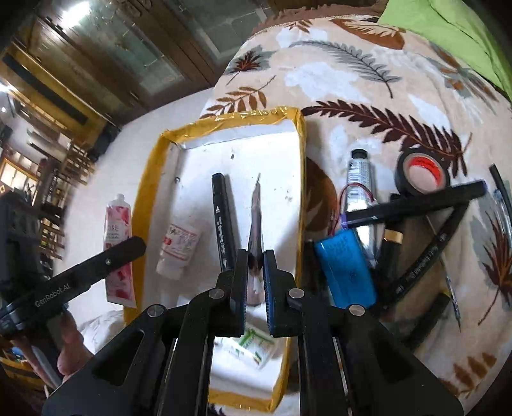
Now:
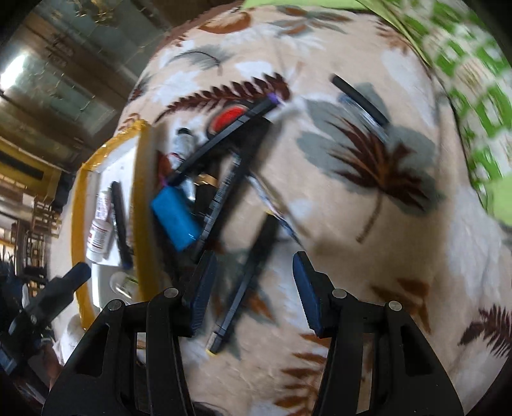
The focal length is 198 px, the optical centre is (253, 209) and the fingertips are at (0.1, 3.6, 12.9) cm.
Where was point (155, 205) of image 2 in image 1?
[324, 246]
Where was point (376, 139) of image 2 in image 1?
[506, 242]
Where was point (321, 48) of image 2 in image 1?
[481, 123]
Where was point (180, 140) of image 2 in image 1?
[363, 167]
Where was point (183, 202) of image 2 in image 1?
[363, 254]
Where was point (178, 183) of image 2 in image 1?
[357, 226]
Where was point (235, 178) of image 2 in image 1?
[436, 252]
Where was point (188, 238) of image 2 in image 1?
[368, 303]
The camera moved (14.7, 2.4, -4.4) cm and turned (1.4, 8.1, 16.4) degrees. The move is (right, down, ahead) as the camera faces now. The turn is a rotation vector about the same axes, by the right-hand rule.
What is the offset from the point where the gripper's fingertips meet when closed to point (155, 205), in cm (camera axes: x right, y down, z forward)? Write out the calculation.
In image 1: (324, 246)
Lens distortion: too large to triangulate
Depth by eye ~ 19.5 cm
Right of the camera ~ -10.6 cm
Down from the camera ~ -0.4 cm
Offset = (right, down, depth) - fingertips = (-10.6, -0.4, 19.5) - (0.1, 3.6, 12.9) = (-10.7, -4.0, 6.6) cm
Is that point where the fingertips would close? no
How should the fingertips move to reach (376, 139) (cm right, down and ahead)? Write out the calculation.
In image 1: (506, 242)
Lens distortion: too large to triangulate
Depth by eye ~ 14.6 cm
Right of the camera ~ 11.1 cm
Down from the camera ~ -6.3 cm
Offset = (right, down, depth) - fingertips = (11.1, -6.3, 14.6) - (0.1, 3.6, 12.9) = (11.0, -9.9, 1.7) cm
Is that point where the fingertips would close? no
